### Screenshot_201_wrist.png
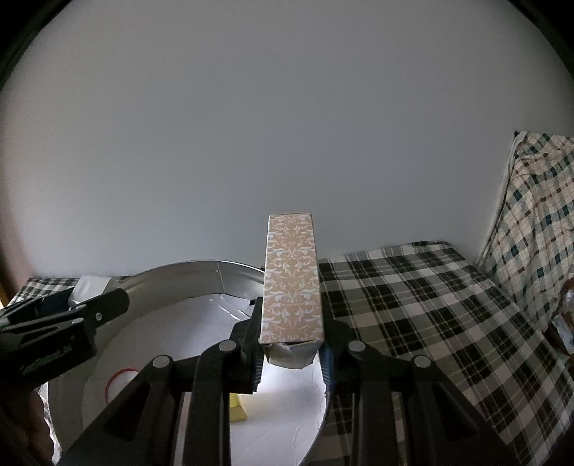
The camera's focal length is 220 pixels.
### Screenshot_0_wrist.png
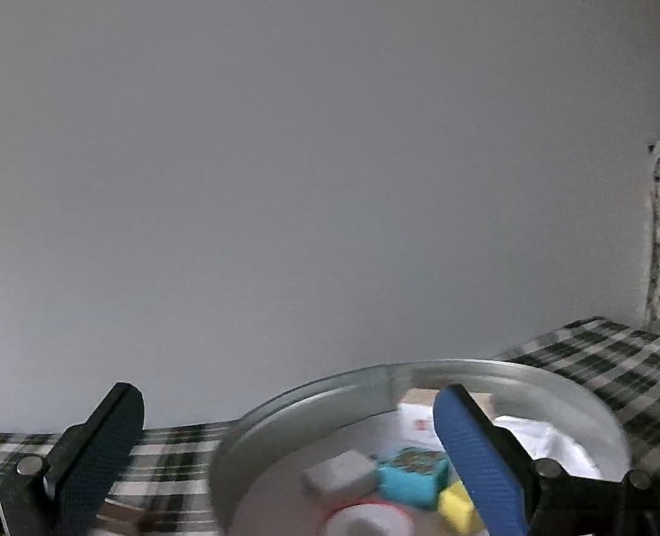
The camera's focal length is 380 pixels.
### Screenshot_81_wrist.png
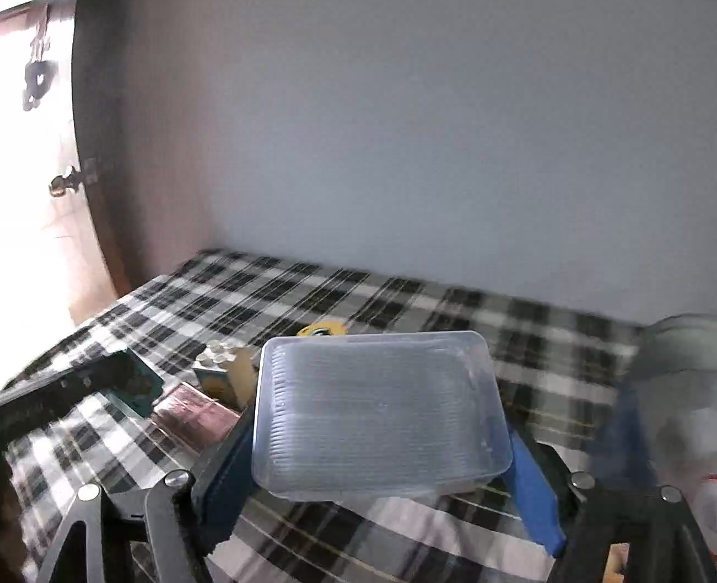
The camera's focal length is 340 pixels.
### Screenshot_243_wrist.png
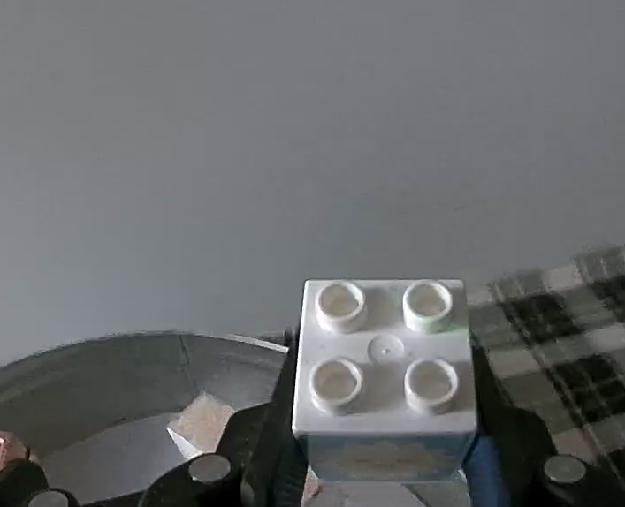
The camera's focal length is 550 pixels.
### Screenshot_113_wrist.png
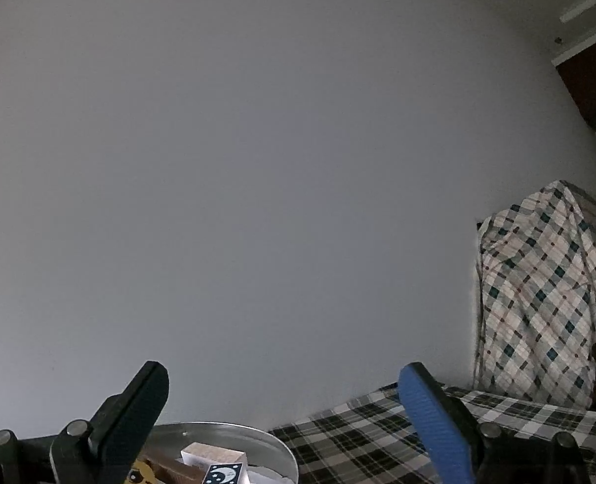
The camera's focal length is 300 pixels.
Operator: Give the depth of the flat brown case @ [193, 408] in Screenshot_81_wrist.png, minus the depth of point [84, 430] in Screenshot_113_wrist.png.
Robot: 15.1 centimeters
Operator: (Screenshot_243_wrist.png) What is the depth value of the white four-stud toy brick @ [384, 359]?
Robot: 9.1 centimeters
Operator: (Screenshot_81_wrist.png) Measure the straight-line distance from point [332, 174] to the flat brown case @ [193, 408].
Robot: 29.4 centimeters
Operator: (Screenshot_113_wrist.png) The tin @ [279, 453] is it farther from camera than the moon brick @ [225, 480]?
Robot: Yes
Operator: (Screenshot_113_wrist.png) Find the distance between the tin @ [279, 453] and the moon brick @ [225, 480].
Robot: 7.6 centimeters
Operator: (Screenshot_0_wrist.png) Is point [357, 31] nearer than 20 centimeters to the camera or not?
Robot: No
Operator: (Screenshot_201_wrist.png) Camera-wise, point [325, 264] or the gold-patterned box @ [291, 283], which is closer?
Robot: The gold-patterned box @ [291, 283]
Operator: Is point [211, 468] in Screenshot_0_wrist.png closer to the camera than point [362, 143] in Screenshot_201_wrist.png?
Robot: Yes
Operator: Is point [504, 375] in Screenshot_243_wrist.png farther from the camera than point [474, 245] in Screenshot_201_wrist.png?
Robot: No
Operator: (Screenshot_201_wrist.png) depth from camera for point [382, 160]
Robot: 29.6 centimeters
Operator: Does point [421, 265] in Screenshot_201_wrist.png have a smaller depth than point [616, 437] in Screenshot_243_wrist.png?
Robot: No
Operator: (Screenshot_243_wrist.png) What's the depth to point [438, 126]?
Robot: 30.0 centimeters
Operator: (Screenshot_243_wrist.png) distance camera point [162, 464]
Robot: 24.5 centimeters
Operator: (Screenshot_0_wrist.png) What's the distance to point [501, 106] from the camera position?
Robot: 43.0 centimeters
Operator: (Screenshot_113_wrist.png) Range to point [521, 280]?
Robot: 53.1 centimeters
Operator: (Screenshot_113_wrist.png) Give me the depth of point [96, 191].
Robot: 39.0 centimeters
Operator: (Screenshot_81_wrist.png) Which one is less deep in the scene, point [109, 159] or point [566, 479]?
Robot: Point [566, 479]
